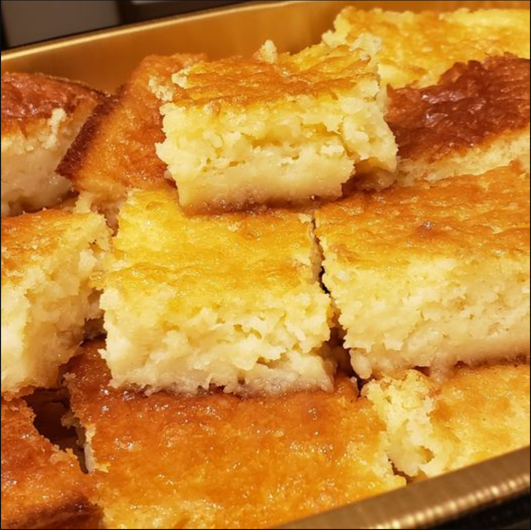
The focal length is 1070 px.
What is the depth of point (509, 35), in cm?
35.8
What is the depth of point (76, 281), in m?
0.266
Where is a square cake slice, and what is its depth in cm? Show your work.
Pixel: (274, 126)
Opposite edges: (158, 147), (382, 107)
Apparent span = √((382 - 158)² + (147 - 107)²) = 228 px
Real span ≈ 6.0 cm
Depth = focal length × real span / apparent span = 1070 × 6.0 / 228 = 28.2 cm
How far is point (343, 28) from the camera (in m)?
0.357
